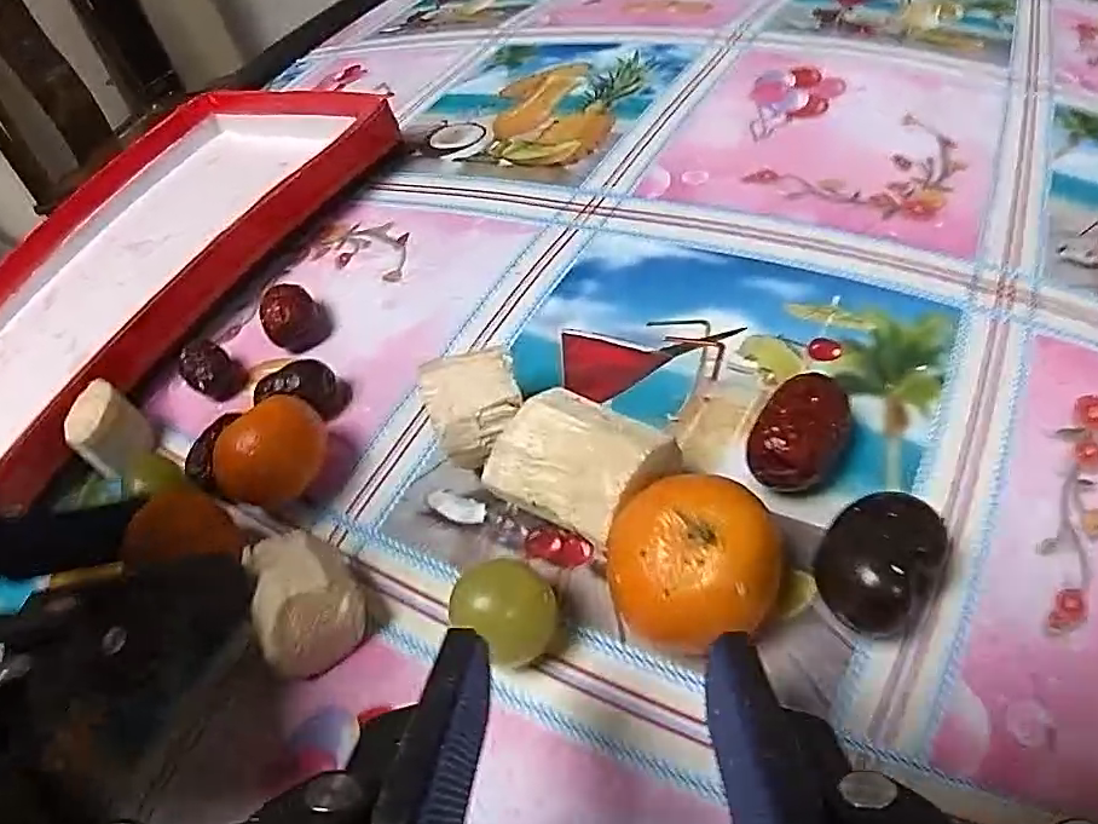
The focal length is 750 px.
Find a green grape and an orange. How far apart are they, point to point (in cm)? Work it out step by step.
Green grape: at (502, 597), depth ≈ 15.0 cm
Orange: at (691, 547), depth ≈ 13.7 cm
Difference across the image ≈ 3.9 cm
Depth difference = 15.0 − 13.7 = 1.3 cm
Straight-line distance = √(difference across the image² + depth difference²) = √(3.9² + 1.3²) = 4.1 cm
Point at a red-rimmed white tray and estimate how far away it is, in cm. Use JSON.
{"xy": [226, 176], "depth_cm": 35.1}
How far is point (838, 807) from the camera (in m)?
0.075
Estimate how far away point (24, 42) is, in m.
1.111
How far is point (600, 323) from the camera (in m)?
0.221
